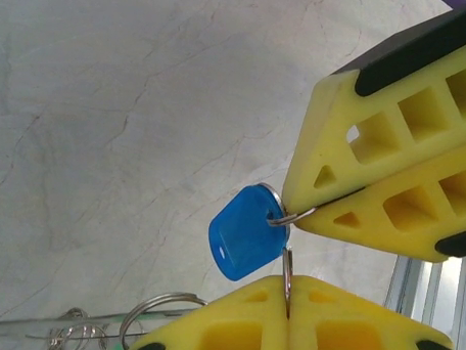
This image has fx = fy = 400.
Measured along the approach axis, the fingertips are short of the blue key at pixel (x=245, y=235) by 1.5 centimetres.
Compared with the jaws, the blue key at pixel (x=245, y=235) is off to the left.
